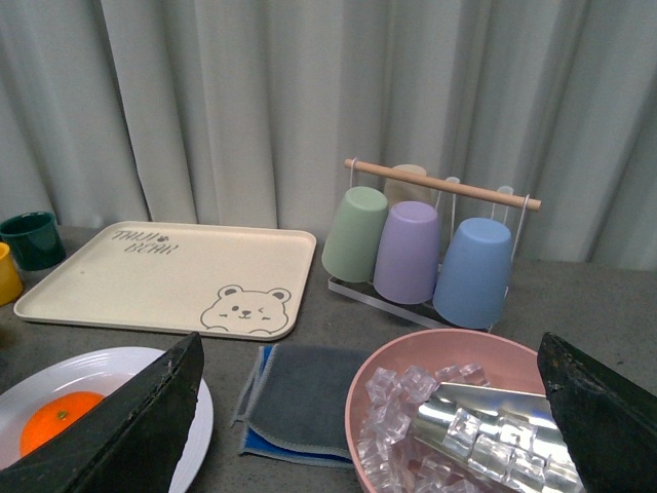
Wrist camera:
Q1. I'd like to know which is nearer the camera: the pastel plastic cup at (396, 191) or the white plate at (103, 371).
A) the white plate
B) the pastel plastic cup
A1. A)

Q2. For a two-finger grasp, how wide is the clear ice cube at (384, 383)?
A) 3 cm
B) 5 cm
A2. A)

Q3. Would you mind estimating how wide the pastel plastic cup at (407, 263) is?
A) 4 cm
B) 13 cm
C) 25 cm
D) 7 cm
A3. D)

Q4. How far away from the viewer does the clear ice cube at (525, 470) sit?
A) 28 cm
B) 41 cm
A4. A)

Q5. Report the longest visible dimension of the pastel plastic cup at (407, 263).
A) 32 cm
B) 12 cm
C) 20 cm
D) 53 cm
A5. B)

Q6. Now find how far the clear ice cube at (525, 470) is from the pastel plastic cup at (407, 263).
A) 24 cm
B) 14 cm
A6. A)

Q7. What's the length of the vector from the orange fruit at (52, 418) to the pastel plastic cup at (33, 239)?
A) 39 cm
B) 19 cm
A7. A)

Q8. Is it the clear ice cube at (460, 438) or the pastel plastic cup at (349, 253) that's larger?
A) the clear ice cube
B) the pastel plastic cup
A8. B)

